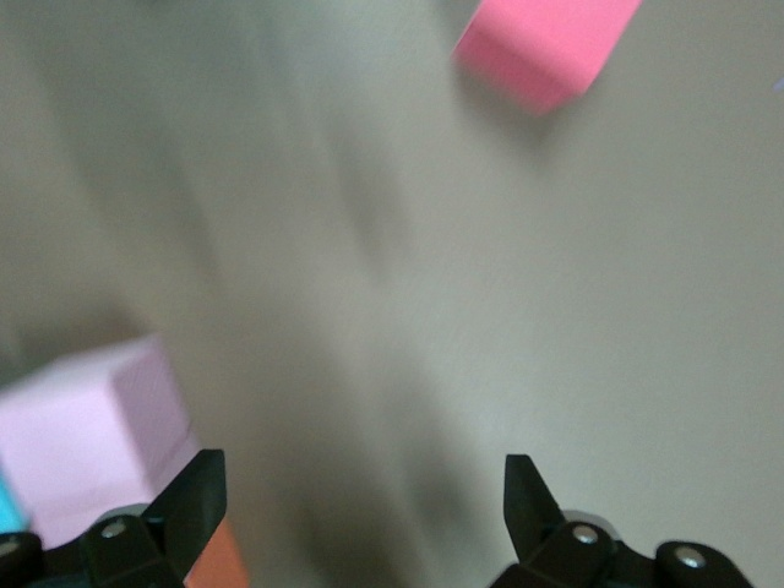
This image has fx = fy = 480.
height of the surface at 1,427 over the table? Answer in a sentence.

The surface at 1,427 is 5.8 centimetres above the table.

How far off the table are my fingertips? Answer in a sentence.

The fingertips are 12.8 centimetres off the table.

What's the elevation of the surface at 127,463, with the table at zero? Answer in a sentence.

Relative to the table, the height of the surface at 127,463 is 5.8 centimetres.

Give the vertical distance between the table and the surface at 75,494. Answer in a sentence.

The surface at 75,494 is 5.8 centimetres above the table.

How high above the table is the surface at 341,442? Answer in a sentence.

Measured up from the table, the surface at 341,442 is at 0.0 centimetres.

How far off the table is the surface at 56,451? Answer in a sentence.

Measured up from the table, the surface at 56,451 is at 5.8 centimetres.

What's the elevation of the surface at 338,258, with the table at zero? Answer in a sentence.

Measured up from the table, the surface at 338,258 is at 0.0 centimetres.

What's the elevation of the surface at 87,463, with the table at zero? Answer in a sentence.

The surface at 87,463 is 5.8 centimetres above the table.

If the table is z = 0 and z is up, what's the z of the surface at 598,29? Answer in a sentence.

The surface at 598,29 is 6.0 centimetres above the table.

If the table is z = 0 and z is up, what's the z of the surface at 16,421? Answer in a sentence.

Measured up from the table, the surface at 16,421 is at 5.8 centimetres.

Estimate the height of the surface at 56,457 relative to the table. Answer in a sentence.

The surface at 56,457 is 5.8 centimetres above the table.

